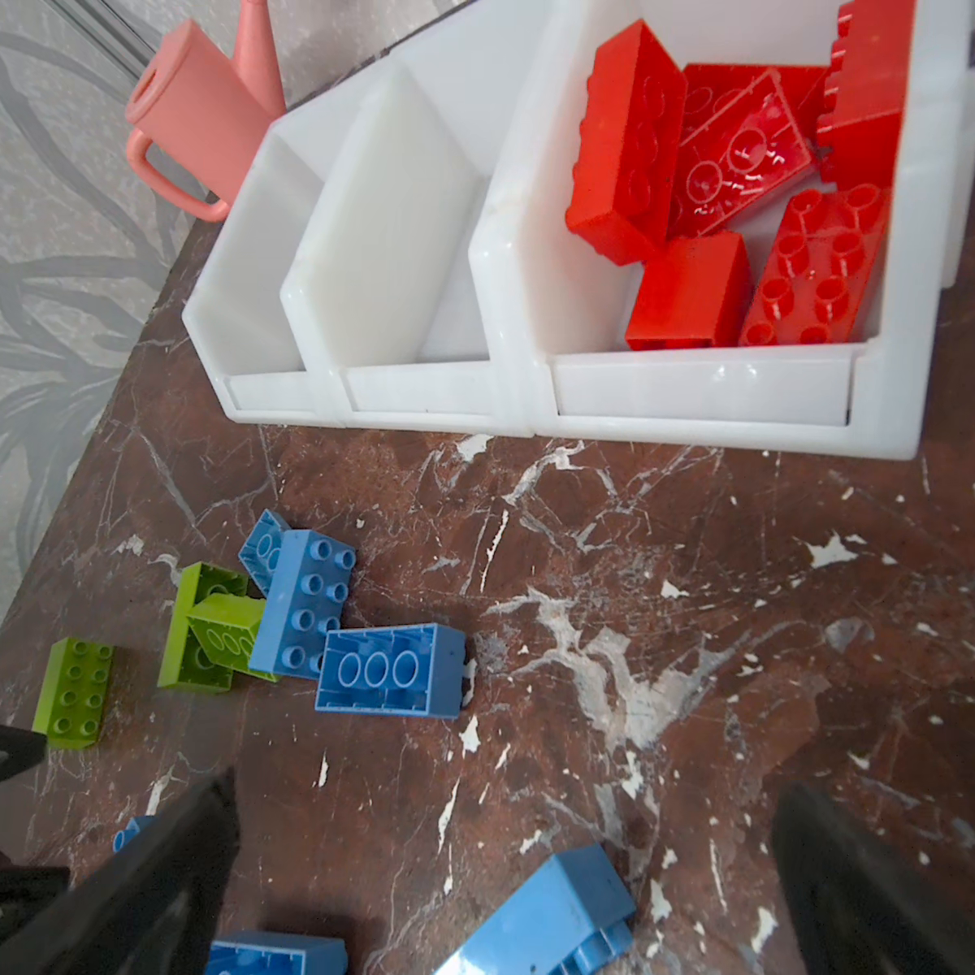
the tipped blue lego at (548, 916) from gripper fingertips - 8.1 centimetres
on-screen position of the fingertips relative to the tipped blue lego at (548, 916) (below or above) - above
